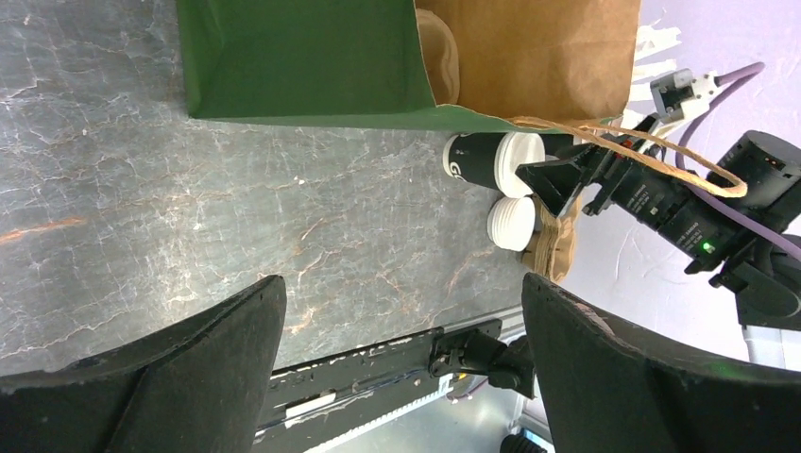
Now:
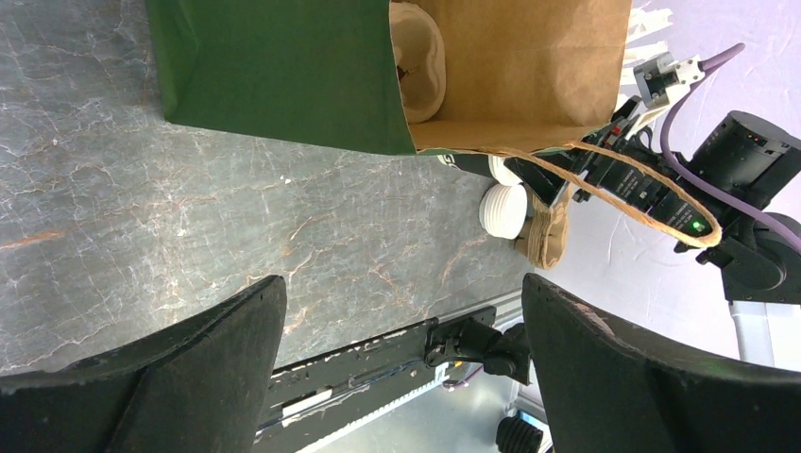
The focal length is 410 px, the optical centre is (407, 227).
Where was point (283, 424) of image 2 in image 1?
[286, 425]
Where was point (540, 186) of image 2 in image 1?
[549, 195]
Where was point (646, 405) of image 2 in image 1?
on the gripper
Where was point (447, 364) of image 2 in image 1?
[451, 375]
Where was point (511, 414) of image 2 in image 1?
[515, 432]
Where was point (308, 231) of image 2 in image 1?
[319, 232]
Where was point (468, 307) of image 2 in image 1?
[473, 318]
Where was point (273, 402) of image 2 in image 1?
[277, 402]
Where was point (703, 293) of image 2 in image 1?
[713, 313]
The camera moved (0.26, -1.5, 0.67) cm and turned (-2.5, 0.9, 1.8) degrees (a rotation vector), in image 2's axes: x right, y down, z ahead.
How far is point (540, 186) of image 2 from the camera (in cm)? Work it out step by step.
Same point in image 1: (549, 195)
Lens distortion: small
Corrected for the turn = (549, 195) rotated by (2.5, -0.9, -1.8) degrees = (541, 173)
Parallax in y = 173 − 186 = -13 px
Pixels from centre = 173 − 227 = -54 px
Depth = (focal length × move down − pixels from centre × move ahead) ÷ parallax = (410 × (-1.5) − (-54) × 0.67) ÷ (-13) = (-615 − (-36.18)) ÷ (-13) = -578.82 ÷ (-13) = 44.5 cm
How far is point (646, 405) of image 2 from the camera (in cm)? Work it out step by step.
Same point in image 1: it moves with the camera, so can't triangulate
Depth ≈ 7.0 cm
